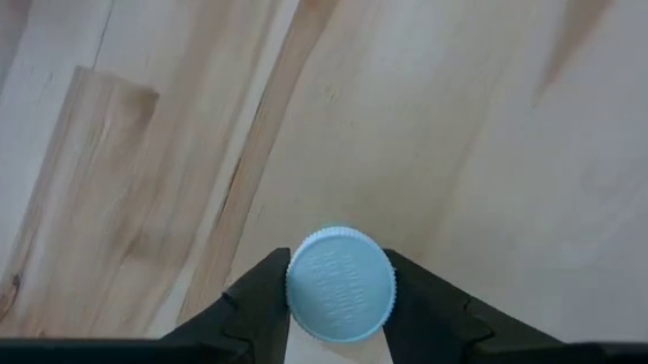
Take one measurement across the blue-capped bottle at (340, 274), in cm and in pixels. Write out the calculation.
Real size ≈ 2.8 cm
Edges: (340, 226), (340, 342)
Size in the image = 342 − 226 = 116 px
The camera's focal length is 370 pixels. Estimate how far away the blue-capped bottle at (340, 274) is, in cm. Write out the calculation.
Depth = focal length × real size / size in the image = 370 × 2.8 / 116 = 8.9 cm
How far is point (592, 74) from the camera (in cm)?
14.7
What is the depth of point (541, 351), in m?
0.043
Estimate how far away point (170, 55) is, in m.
0.167
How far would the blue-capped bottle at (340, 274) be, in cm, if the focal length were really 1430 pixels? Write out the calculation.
Depth = focal length × real size / size in the image = 1430 × 2.8 / 116 = 34.5 cm
